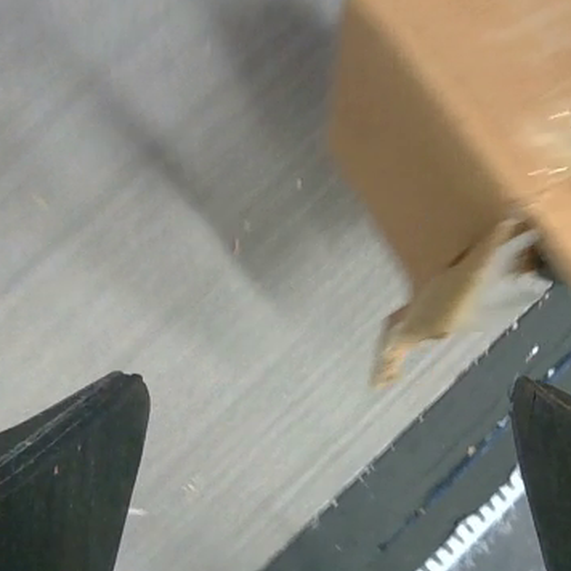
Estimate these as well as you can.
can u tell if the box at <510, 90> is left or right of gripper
The box at <510, 90>? right.
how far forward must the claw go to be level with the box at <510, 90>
The box at <510, 90> is 7.9 centimetres ahead.
